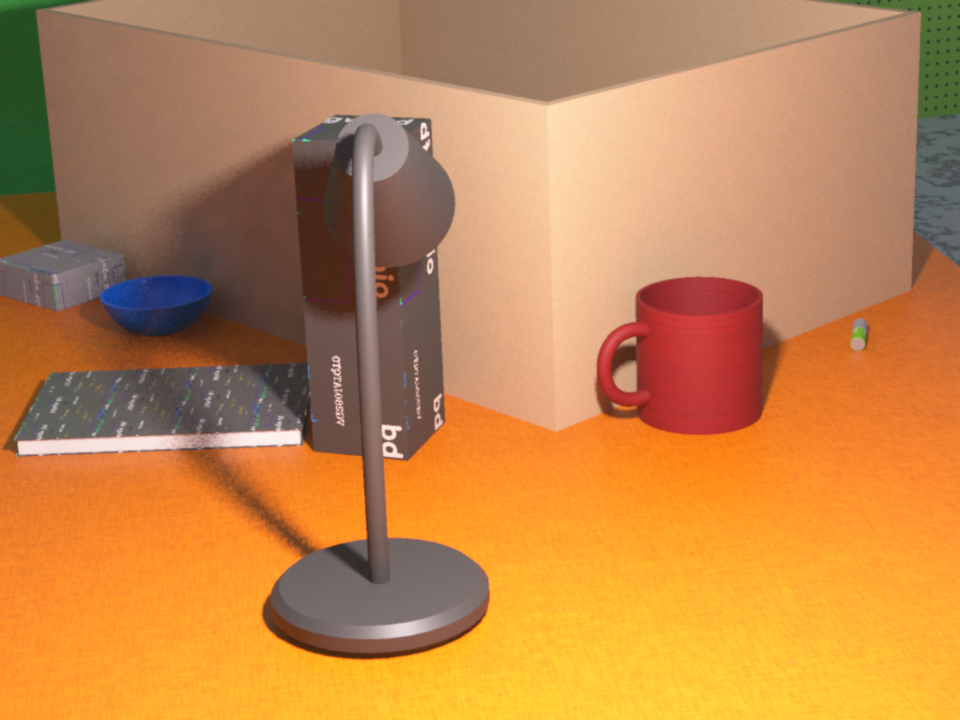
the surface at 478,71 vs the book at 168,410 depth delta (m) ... 0.52
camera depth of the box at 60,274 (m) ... 1.63
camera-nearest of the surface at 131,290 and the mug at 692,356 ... mug at 692,356
